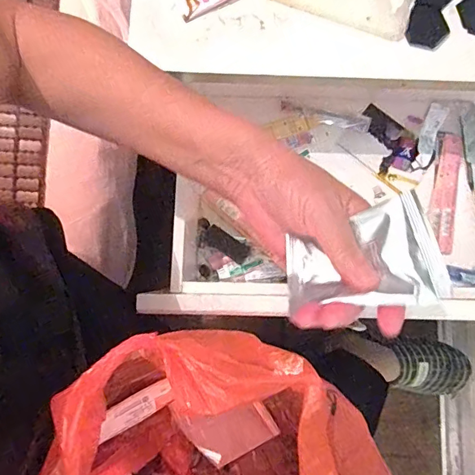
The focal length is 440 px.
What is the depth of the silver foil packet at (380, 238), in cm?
28.1
